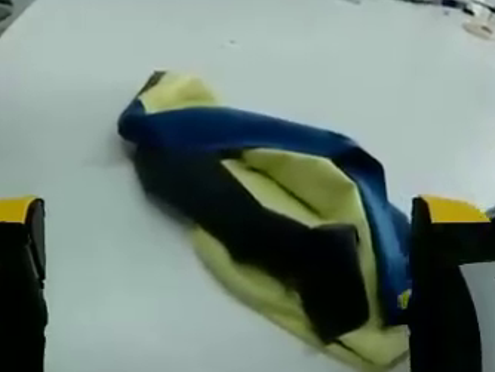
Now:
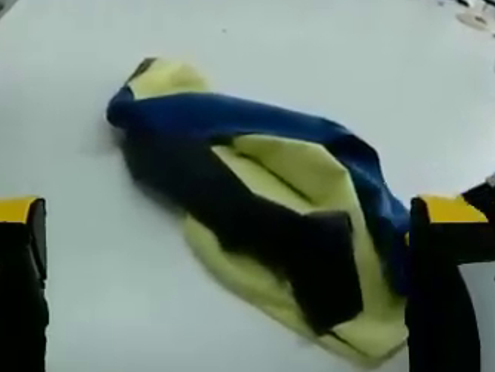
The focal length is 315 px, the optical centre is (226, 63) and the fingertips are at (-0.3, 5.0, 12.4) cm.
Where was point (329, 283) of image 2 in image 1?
[336, 294]
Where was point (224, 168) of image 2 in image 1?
[234, 181]
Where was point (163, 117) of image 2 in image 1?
[174, 131]
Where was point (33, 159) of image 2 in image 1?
[42, 169]
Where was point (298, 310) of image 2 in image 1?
[306, 320]
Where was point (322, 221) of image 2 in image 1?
[330, 234]
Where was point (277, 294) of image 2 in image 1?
[286, 304]
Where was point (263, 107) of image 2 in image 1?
[271, 120]
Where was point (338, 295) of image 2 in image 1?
[345, 306]
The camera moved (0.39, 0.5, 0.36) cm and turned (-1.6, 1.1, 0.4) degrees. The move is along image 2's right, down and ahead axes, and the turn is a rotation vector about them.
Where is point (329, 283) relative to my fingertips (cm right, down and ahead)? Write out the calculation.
Match in image 1: (336, 294)
Lens distortion: too large to triangulate
Depth ≈ 15.7 cm
Right of the camera ≈ 6.5 cm
Down from the camera ≈ 14.0 cm
From the fingertips = (right, down, depth) − fingertips = (6.5, 14.0, 15.7) − (-0.3, 5.0, 12.4) = (6.8, 9.0, 3.3) cm
Would closing now pinch that exact spot? no
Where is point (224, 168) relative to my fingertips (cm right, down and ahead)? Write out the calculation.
Match in image 1: (234, 181)
Lens distortion: small
Without the rotation = (234, 181) rotated by (1.6, -1.1, -0.4) degrees = (229, 171)
Parallax in x = 229 − 224 = 5 px, too small to triangulate
Depth ≈ 22.8 cm
Right of the camera ≈ -0.2 cm
Down from the camera ≈ 7.9 cm
From the fingertips = (right, down, depth) − fingertips = (-0.2, 7.9, 22.8) − (-0.3, 5.0, 12.4) = (0.1, 2.9, 10.4) cm
Would closing now pinch that exact spot? no
